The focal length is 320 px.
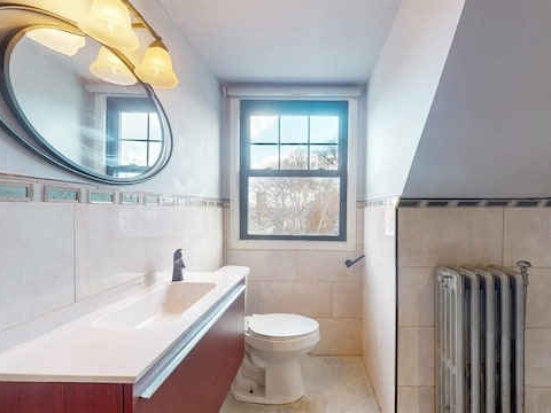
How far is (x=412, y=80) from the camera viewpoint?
1.29 metres

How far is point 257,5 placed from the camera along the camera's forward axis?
158 centimetres

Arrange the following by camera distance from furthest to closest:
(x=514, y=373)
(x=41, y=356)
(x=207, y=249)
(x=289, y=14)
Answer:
(x=207, y=249)
(x=289, y=14)
(x=514, y=373)
(x=41, y=356)

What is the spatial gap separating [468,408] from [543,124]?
1.21 m

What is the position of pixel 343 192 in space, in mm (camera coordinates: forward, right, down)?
(2510, 544, -113)

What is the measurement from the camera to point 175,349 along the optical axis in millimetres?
927

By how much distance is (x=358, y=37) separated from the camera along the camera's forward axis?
70.5 inches

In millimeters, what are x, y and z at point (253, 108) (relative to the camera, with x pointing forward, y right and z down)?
(2588, -164, -772)

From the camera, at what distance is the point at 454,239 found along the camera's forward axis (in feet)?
4.88

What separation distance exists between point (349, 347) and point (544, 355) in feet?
4.22

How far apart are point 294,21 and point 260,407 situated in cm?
215

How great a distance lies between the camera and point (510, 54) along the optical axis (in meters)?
0.91

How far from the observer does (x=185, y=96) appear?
1897 mm

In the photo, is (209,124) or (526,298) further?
(209,124)

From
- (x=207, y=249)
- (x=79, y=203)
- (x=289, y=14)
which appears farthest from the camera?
(x=207, y=249)

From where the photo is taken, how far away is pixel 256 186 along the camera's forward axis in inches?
103

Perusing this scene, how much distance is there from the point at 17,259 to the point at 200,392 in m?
0.65

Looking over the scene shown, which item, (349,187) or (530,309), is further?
(349,187)

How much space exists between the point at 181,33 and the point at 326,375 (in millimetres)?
2300

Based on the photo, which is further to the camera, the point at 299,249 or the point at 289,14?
the point at 299,249

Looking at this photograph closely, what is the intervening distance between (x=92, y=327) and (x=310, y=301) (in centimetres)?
171

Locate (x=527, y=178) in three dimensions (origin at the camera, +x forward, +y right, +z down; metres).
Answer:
(1.32, 1.11, -0.12)

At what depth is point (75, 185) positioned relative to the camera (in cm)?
108
